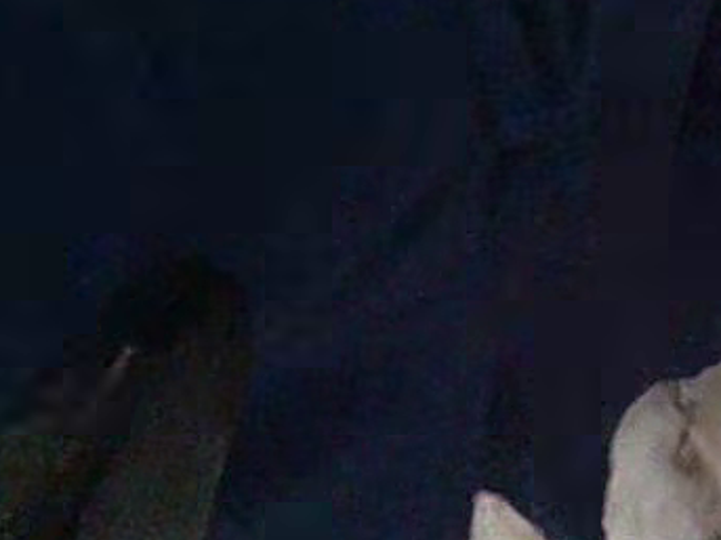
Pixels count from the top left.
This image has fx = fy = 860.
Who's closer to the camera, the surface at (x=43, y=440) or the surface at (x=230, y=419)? The surface at (x=43, y=440)
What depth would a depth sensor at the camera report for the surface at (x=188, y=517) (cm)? 8.7 cm
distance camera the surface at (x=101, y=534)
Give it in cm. 6.7 cm
